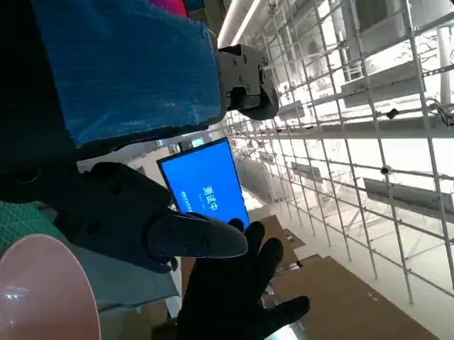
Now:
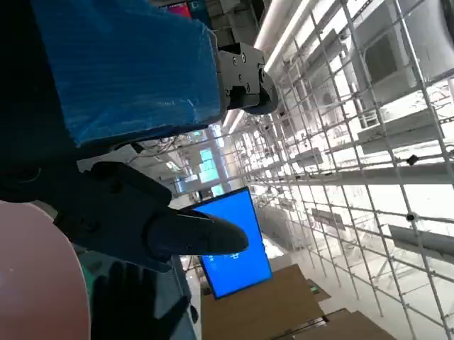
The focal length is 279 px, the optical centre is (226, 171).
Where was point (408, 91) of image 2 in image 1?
[396, 40]
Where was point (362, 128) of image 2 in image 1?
[346, 81]
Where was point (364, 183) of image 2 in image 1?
[344, 137]
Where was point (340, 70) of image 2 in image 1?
[328, 16]
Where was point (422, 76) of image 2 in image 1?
[412, 24]
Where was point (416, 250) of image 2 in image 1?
[387, 201]
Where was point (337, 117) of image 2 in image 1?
[321, 68]
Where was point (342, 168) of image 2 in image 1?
[323, 122]
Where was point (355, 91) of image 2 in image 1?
[341, 40]
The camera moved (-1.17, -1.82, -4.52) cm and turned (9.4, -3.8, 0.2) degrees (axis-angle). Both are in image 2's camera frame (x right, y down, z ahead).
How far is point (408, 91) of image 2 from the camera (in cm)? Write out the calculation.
Same point in image 1: (396, 40)
Lens distortion: small
Without the rotation = (396, 40) rotated by (-9.4, 3.8, -0.2) degrees = (410, 88)
Parallax in y = 88 - 91 = -3 px, too small to triangulate
Depth by eye ~ 258.0 cm
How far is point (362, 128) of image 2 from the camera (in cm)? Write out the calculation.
Same point in image 1: (346, 81)
Lens distortion: small
Without the rotation = (346, 81) rotated by (-9.4, 3.8, -0.2) degrees = (363, 127)
Parallax in x = 363 - 362 = 1 px, too small to triangulate
Depth by eye ~ 341.3 cm
